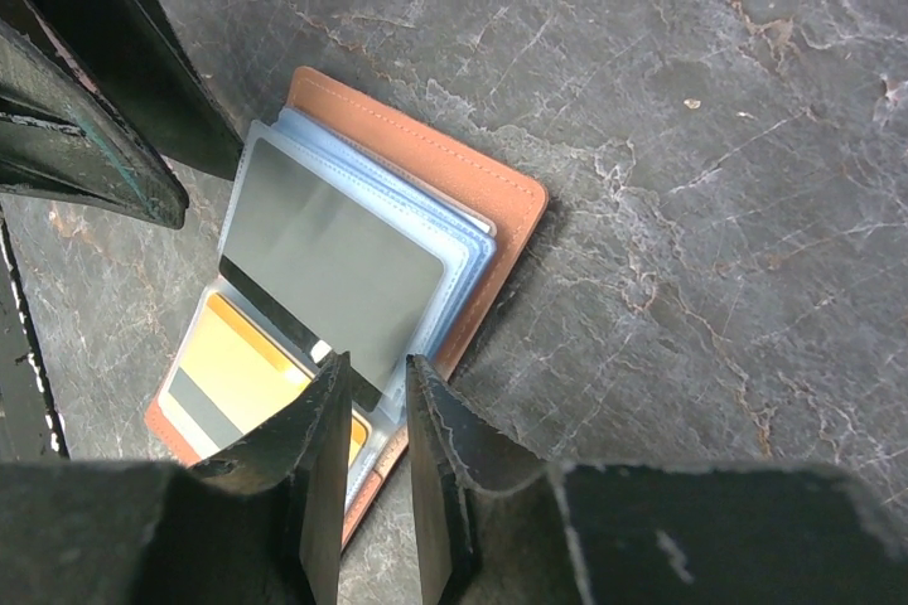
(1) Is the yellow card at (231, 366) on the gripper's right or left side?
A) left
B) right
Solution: A)
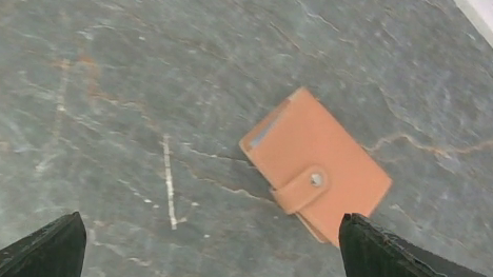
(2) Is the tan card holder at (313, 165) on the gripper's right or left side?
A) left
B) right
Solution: B)
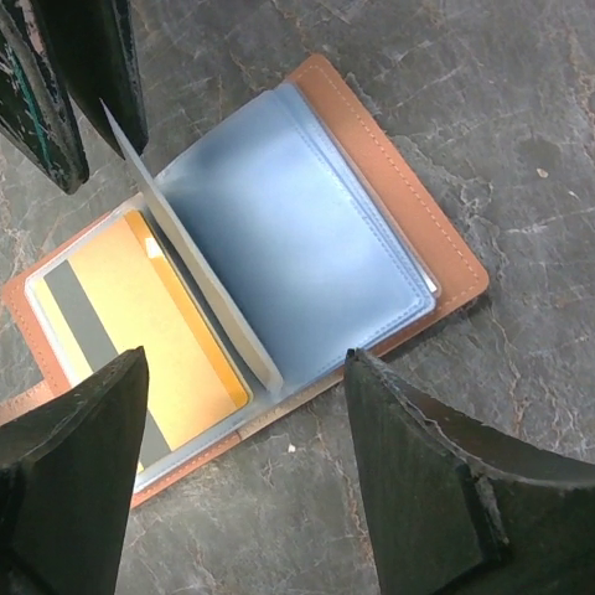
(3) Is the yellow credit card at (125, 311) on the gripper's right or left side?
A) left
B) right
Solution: A)
